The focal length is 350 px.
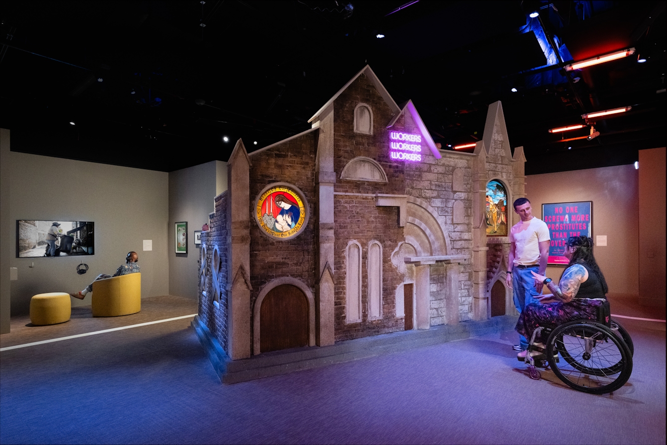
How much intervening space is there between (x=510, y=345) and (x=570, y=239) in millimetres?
2978

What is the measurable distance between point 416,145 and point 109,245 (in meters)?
9.95

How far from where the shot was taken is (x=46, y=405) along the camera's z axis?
178 inches

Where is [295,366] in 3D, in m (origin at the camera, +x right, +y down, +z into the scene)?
(-0.60, 2.29, 5.61)

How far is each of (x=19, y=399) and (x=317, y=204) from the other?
4.93 meters

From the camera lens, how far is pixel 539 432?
377 cm

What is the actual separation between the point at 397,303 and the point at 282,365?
2.54m

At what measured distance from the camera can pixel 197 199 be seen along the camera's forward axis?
11570 millimetres

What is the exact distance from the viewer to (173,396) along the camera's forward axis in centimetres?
474

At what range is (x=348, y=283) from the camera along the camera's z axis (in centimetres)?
644

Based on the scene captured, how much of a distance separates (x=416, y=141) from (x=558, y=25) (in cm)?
301

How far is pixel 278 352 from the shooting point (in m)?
5.71

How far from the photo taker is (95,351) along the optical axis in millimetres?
6578

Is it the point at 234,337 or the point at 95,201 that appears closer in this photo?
the point at 234,337

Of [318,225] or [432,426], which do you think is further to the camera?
[318,225]

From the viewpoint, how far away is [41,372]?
5578mm

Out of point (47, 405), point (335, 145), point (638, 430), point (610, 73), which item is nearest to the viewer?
point (638, 430)

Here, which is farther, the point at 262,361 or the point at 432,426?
the point at 262,361

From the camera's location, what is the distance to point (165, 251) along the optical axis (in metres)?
12.7

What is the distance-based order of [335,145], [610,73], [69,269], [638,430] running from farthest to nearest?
[69,269], [610,73], [335,145], [638,430]

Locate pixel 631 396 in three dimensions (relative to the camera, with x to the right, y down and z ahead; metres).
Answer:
(3.64, 2.12, 4.32)

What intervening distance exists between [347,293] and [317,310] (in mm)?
649

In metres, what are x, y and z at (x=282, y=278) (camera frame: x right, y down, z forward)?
(-0.85, 0.92, 5.89)
